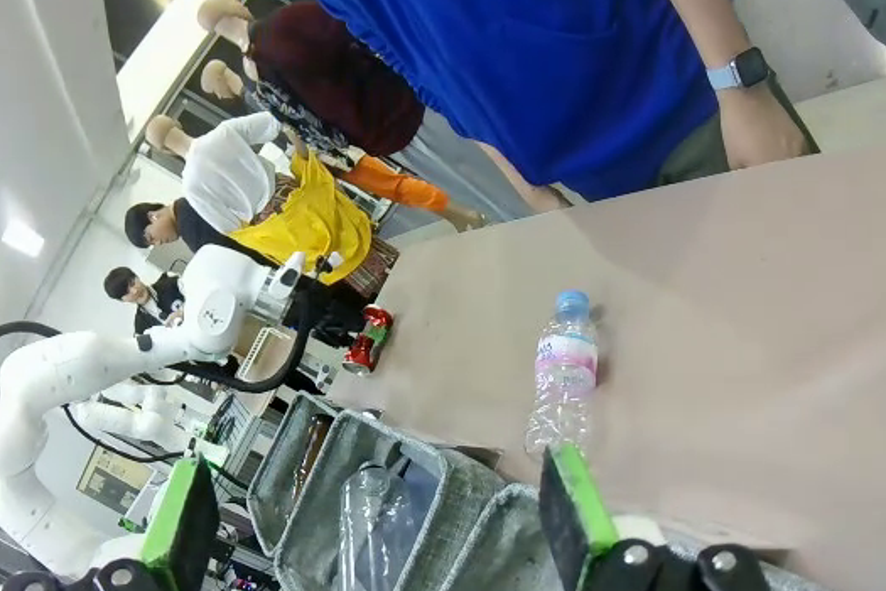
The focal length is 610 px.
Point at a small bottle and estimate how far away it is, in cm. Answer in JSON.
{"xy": [562, 368], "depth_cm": 49.5}
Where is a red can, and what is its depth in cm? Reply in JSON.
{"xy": [368, 340], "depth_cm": 105.1}
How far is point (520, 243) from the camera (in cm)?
78.6
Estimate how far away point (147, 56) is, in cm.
529.9
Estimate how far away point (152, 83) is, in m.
5.349
